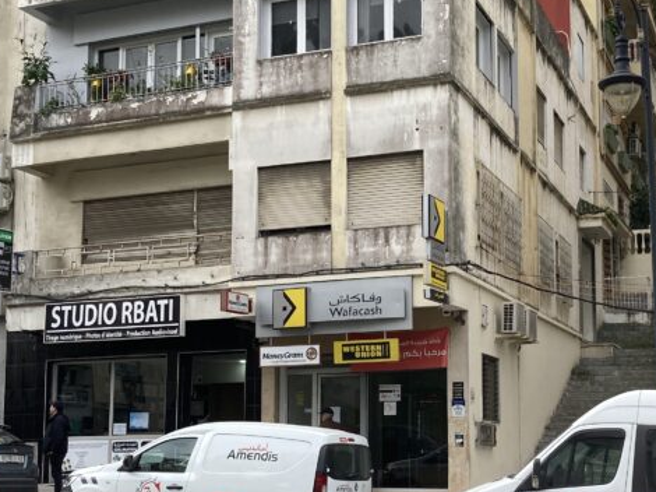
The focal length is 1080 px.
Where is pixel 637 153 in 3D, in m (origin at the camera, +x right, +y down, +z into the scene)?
(11.35, -3.41, 38.92)

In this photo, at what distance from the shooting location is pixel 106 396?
21.5 meters

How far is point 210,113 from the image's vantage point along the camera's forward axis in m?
20.2

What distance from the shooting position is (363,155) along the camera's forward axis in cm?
1864

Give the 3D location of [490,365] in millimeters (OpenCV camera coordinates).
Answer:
(2949, 2166, 19330)

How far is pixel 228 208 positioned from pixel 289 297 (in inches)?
131

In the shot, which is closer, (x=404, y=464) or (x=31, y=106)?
(x=404, y=464)

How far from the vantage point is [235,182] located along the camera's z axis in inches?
774

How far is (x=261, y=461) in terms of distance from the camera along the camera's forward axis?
530 inches

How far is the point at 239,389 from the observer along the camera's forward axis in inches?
807

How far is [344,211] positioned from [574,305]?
10.2 metres

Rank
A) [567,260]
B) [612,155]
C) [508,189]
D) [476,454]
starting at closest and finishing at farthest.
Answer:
[476,454], [508,189], [567,260], [612,155]

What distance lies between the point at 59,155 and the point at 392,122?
23.7 ft

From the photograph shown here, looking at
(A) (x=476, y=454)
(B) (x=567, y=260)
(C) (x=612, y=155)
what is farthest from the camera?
(C) (x=612, y=155)

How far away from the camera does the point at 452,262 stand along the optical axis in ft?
58.5

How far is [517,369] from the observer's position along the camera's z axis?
816 inches

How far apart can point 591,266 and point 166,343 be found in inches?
530

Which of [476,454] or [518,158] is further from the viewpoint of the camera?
[518,158]

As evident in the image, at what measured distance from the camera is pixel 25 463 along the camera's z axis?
16.6 meters

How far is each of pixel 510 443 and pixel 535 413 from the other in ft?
7.35

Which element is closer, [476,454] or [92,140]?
[476,454]

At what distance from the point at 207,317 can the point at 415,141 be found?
498cm

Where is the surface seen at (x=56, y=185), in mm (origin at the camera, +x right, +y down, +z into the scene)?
(-5521, -1228, 22757)
